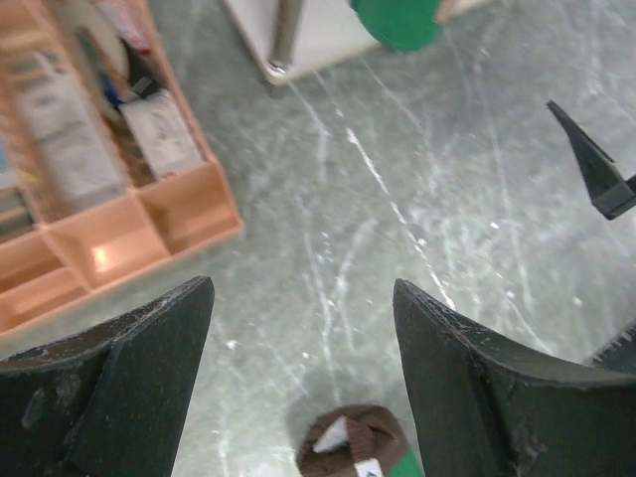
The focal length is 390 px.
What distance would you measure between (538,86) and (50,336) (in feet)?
2.387

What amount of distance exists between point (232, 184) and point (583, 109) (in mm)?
554

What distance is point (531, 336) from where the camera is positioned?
516mm

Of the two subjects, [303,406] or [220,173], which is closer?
[220,173]

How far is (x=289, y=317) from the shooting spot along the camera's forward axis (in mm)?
455

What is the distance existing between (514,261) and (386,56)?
1.102 ft

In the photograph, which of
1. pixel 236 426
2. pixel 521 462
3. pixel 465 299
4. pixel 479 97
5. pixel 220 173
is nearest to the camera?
pixel 521 462

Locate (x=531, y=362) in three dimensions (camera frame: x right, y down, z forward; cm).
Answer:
(4.0, 2.3, 7.2)

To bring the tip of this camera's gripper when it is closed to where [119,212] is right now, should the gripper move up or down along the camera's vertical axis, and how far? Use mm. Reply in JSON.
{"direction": "up", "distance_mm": 47}

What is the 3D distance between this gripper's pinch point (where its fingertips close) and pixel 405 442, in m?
0.285

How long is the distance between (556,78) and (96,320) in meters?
0.722

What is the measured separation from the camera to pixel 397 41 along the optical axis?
0.454 meters

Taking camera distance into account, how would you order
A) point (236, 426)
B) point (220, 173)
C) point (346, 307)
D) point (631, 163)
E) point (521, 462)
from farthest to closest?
point (631, 163), point (346, 307), point (236, 426), point (220, 173), point (521, 462)

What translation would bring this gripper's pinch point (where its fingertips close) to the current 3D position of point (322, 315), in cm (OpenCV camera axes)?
(0.5, 7.0, 31.4)

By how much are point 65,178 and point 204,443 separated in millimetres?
320

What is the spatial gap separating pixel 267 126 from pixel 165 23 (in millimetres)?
182

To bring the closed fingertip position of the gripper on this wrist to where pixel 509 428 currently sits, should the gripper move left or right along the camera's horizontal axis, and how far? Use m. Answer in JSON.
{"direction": "right", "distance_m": 0.029}

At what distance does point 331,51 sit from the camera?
45.1cm

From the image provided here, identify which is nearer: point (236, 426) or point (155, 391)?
point (155, 391)

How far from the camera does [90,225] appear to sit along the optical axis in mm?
371

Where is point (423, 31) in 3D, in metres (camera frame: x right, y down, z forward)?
(0.122, -0.239, 0.439)

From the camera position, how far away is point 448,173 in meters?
0.531

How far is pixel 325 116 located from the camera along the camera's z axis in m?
0.507

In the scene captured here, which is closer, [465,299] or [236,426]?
[236,426]

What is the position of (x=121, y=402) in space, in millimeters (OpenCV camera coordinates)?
(-42, 35, 83)

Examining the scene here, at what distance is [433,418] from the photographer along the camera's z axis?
9.6 cm

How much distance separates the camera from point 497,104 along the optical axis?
1.865 ft
